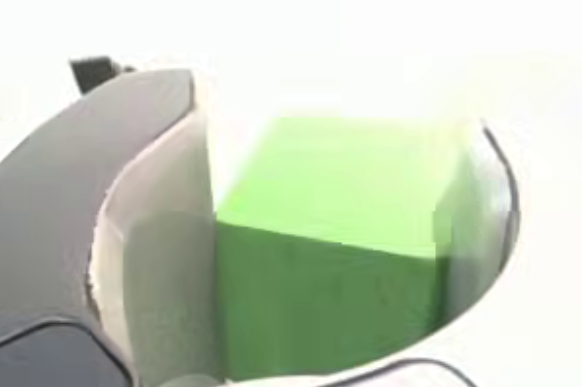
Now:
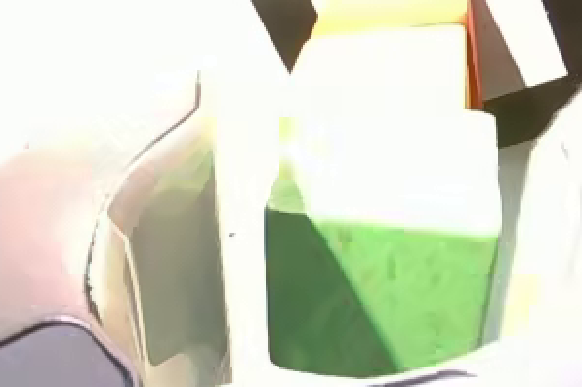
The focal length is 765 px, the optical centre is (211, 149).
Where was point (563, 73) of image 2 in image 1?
out of view
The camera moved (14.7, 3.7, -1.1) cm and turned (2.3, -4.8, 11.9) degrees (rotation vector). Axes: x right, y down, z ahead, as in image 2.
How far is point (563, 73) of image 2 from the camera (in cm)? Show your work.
In image 1: out of view, so can't triangulate
Depth by eye ≈ 22.9 cm
